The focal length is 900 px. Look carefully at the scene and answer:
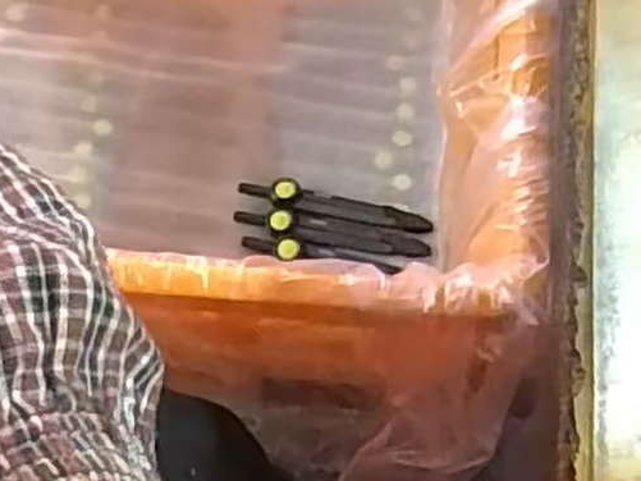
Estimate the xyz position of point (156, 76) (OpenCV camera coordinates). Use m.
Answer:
(-0.119, -0.119, 0.648)

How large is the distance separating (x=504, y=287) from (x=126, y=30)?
16.42 inches

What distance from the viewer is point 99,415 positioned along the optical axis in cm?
20.2

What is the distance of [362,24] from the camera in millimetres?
660

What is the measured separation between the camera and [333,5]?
2.193 feet

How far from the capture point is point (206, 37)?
67.4 cm

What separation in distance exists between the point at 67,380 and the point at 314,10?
0.516m

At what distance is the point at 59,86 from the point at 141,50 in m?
0.066

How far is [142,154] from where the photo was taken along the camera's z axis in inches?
24.89

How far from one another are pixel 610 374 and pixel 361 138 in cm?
44.0

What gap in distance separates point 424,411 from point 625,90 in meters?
0.200

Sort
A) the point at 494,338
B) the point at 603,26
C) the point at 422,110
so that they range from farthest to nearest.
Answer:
the point at 422,110 > the point at 494,338 > the point at 603,26

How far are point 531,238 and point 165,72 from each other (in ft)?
1.184

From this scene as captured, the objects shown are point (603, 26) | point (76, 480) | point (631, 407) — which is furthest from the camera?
point (603, 26)

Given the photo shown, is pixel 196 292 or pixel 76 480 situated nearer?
pixel 76 480

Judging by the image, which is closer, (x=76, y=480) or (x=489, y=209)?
(x=76, y=480)

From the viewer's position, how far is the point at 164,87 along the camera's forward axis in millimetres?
645

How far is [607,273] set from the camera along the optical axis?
21.7 cm

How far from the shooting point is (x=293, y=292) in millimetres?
370

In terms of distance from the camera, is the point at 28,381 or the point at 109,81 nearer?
the point at 28,381

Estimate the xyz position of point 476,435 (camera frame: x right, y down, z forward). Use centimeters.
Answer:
(6.8, 8.5, 39.2)

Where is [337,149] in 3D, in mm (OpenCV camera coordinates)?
(12, -65, 632)

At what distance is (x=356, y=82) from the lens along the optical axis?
654 mm
